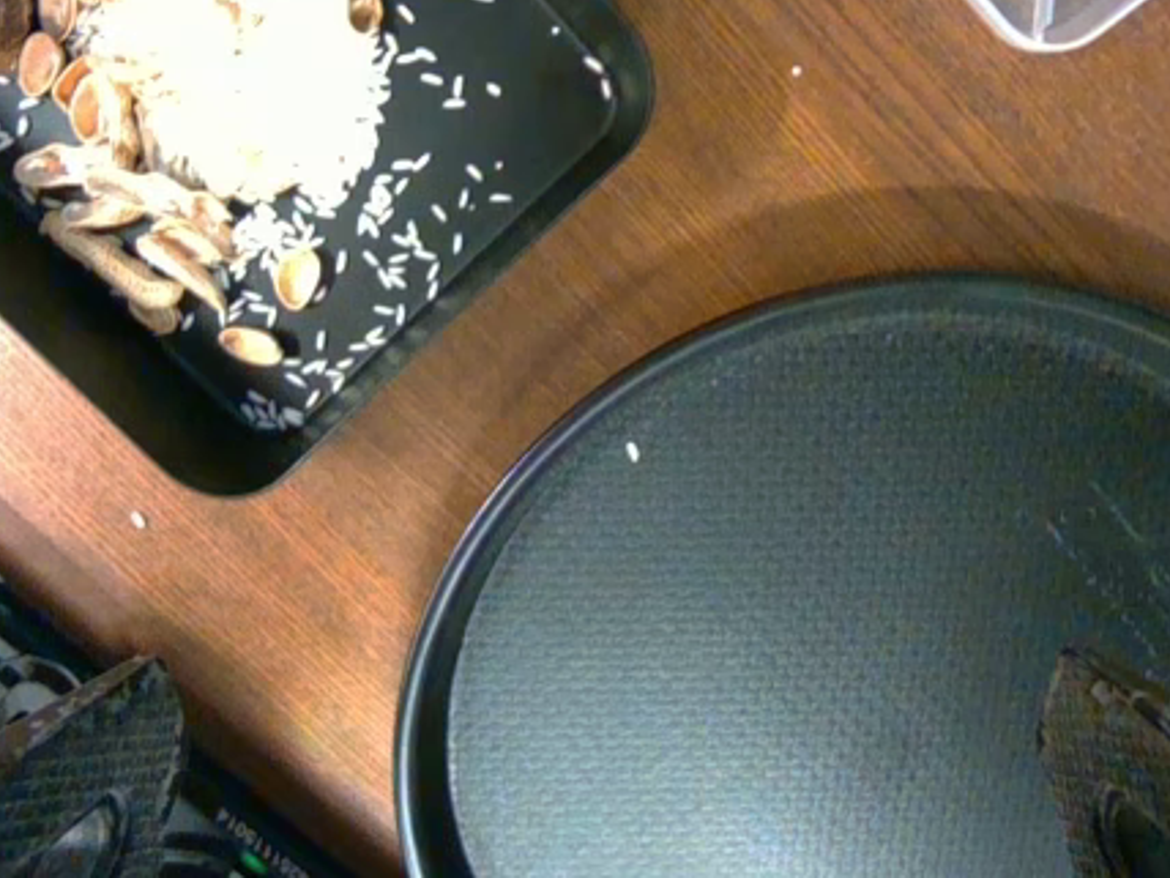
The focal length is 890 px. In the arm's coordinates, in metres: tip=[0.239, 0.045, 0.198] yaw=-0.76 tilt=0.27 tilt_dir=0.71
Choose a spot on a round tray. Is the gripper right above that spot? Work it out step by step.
Round tray: pixel (925, 480)
Where the gripper would land: (602, 368)
Offset right in the picture ≈ 0.114 m
Offset up in the picture ≈ -0.038 m
Picture right, in the arm's axes = (cos(yaw), sin(yaw)) = (cos(-0.76), sin(-0.76)) = (0.725, -0.689)
Picture up, in the arm's axes = (-sin(yaw), cos(yaw)) = (0.689, 0.725)
Move = offset right × picture right + offset up × picture up = 0.114 × (0.725, -0.689) + (-0.038) × (0.689, 0.725) = (0.056, -0.106) m
New position = tip + move = (0.239, 0.045) + (0.056, -0.106) = (0.295, -0.061) m
Distance to move = √(0.056² + (-0.106)²) = 0.120 m
Lined up (within 0.02 m)? 0.120 ≥ 0.02, so no
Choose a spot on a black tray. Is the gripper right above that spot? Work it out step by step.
Black tray: pixel (542, 42)
Where the gripper would land: (602, 368)
Offset right in the picture ≈ -0.020 m
Offset up in the picture ≈ 0.105 m
Picture right, in the arm's axes = (cos(yaw), sin(yaw)) = (cos(-0.76), sin(-0.76)) = (0.725, -0.689)
Picture up, in the arm's axes = (-sin(yaw), cos(yaw)) = (0.689, 0.725)
Move = offset right × picture right + offset up × picture up = -0.020 × (0.725, -0.689) + 0.105 × (0.689, 0.725) = (0.058, 0.090) m
New position = tip + move = (0.239, 0.045) + (0.058, 0.090) = (0.297, 0.135) m
Distance to move = √(0.058² + 0.090²) = 0.107 m
Lined up (within 0.02 m)? 0.107 ≥ 0.02, so no
